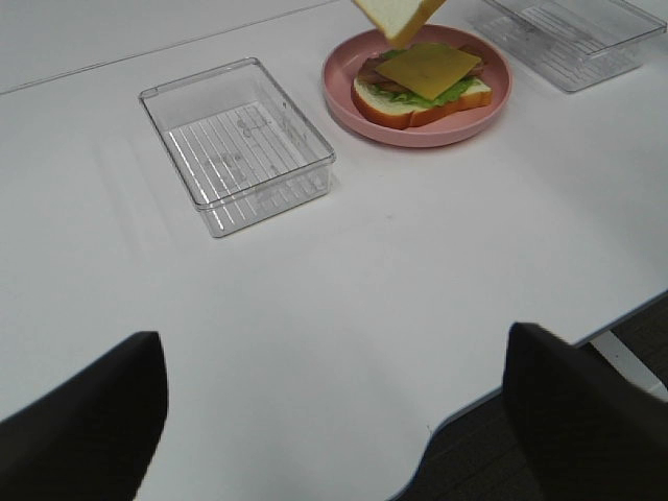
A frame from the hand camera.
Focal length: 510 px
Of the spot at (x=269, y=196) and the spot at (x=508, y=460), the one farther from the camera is the spot at (x=508, y=460).
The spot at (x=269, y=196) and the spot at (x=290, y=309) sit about 10.8 cm from each other.
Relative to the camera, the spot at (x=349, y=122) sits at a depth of 54.8 cm.
